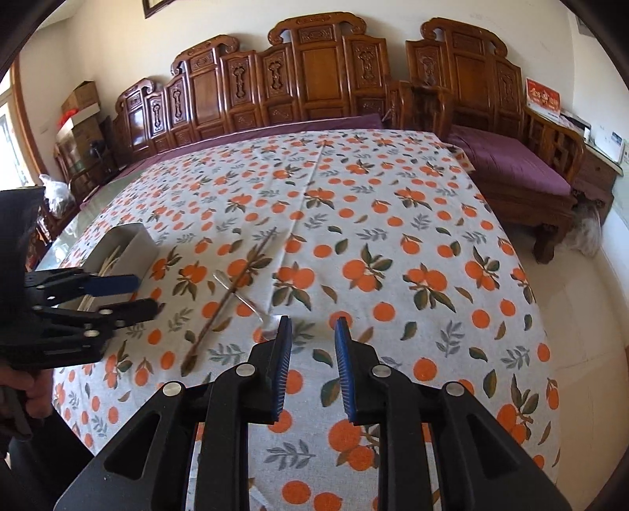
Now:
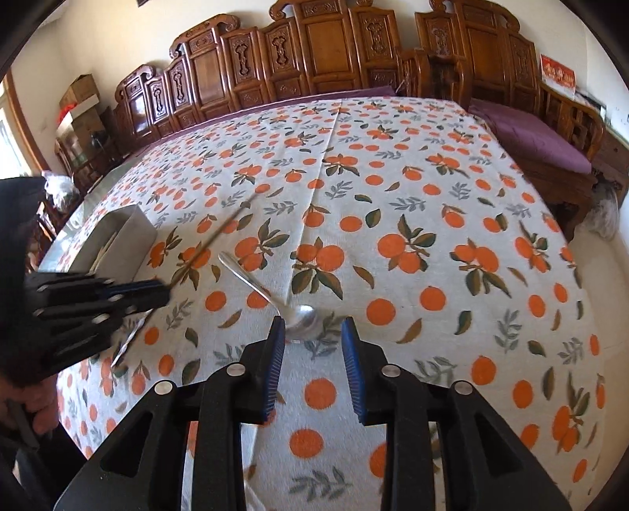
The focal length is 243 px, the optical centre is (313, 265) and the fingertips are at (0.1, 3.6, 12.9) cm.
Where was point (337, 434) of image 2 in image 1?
[303, 414]
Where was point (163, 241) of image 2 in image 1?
[164, 258]
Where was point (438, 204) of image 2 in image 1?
[398, 234]
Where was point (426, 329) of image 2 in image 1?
[376, 335]
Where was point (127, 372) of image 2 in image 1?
[131, 367]
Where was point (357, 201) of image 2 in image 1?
[329, 232]
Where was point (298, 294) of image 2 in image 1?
[276, 306]
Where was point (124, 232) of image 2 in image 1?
[131, 248]
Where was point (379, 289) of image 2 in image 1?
[340, 304]
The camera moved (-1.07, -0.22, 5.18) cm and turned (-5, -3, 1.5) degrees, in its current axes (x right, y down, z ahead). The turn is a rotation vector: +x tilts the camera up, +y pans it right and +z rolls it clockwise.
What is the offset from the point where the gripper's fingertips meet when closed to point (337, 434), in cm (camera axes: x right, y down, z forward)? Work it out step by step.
Match in image 1: (303, 414)
Lens distortion: too large to triangulate
Estimated depth ≈ 12.0 cm
Right of the camera ≈ 1.5 cm
Down from the camera ≈ 10.3 cm
From the fingertips = (right, down, depth) - fingertips = (1.5, 10.3, 12.0) - (0.1, 3.6, 12.9) = (1.4, 6.7, -0.9) cm
Would the fingertips close on that exact spot? no
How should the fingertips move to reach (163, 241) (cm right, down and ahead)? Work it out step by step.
Match in image 1: (164, 258)
Lens distortion: too large to triangulate
Estimated depth ≈ 27.5 cm
Right of the camera ≈ -19.7 cm
Down from the camera ≈ -3.1 cm
From the fingertips = (right, down, depth) - fingertips = (-19.7, -3.1, 27.5) - (0.1, 3.6, 12.9) = (-19.8, -6.7, 14.6) cm
Would the fingertips close on that exact spot? no
